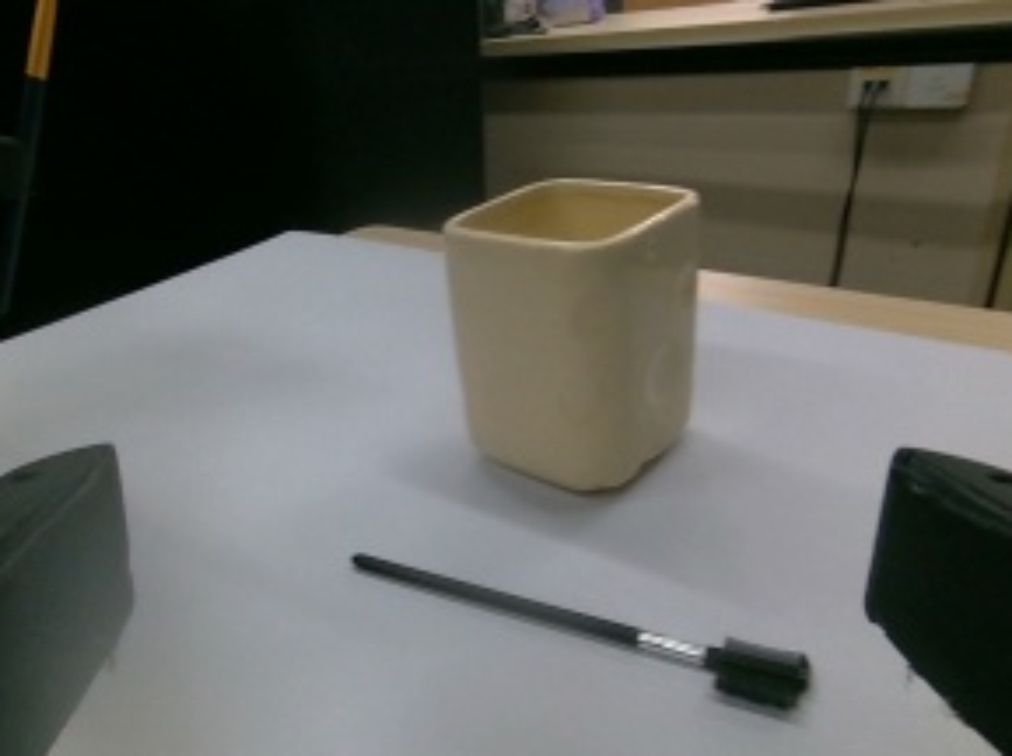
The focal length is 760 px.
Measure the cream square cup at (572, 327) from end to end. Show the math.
Actual span ≈ 13.7 cm
Edge pixels: (572, 180), (572, 488)
Apparent span = 488 − 180 = 308 px
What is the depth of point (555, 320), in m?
0.278
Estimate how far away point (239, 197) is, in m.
1.071
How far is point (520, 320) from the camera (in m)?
0.289
